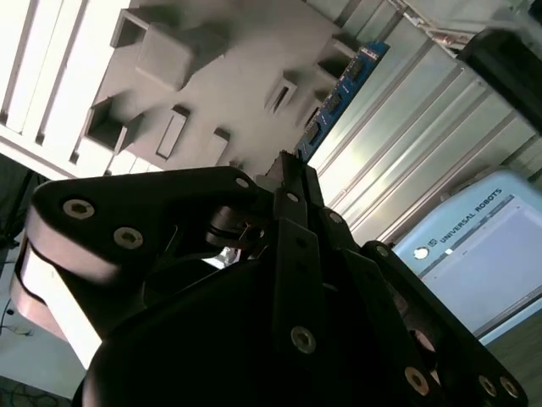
Q: The ram seen at column 342, row 89: how long?
A: My estimate is 6.4 cm.
Q: At what distance from the camera does the ram seen at column 342, row 89 appear?
A: It's about 15.8 cm away.
